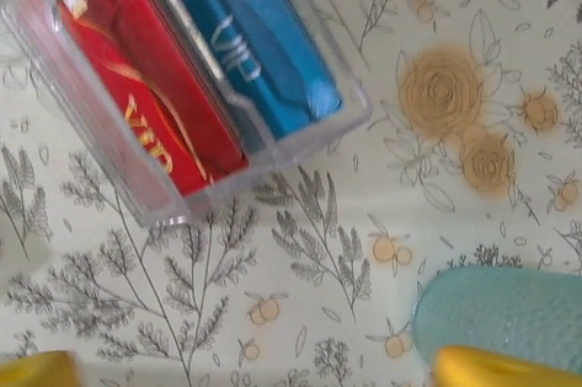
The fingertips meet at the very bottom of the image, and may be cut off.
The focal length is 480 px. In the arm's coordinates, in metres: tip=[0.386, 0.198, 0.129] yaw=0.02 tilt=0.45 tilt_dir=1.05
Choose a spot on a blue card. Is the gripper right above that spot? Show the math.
Blue card: at (238, 25)
Spot straight below the gripper: (187, 259)
Gap right in the image: about 0.012 m
Gap up in the image: about 0.084 m
Image right, in the arm's axes = (cos(yaw), sin(yaw)) = (cos(0.02), sin(0.02)) = (1.000, 0.020)
Image up, in the arm's axes = (-sin(yaw), cos(yaw)) = (-0.020, 1.000)
Move = gap right * image right + gap up * image up = 0.012 * (1.000, 0.020) + 0.084 * (-0.020, 1.000) = (0.010, 0.084) m
Target = tip + move = (0.386, 0.198) + (0.010, 0.084) = (0.396, 0.282) m
Length of the move = sqrt(0.010^2 + 0.084^2) = 0.085 m
Lined up (within 0.02 m)? 0.085 >= 0.02, so no
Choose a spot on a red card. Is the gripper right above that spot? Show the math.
Red card: at (143, 75)
Spot straight below the gripper: (187, 259)
Gap right in the image: about -0.018 m
Gap up in the image: about 0.070 m
Image right, in the arm's axes = (cos(yaw), sin(yaw)) = (cos(0.02), sin(0.02)) = (1.000, 0.020)
Image up, in the arm's axes = (-sin(yaw), cos(yaw)) = (-0.020, 1.000)
Move = gap right * image right + gap up * image up = -0.018 * (1.000, 0.020) + 0.070 * (-0.020, 1.000) = (-0.019, 0.070) m
Target = tip + move = (0.386, 0.198) + (-0.019, 0.070) = (0.367, 0.268) m
Length of the move = sqrt((-0.019)^2 + 0.070^2) = 0.073 m
Lined up (within 0.02 m)? 0.073 >= 0.02, so no
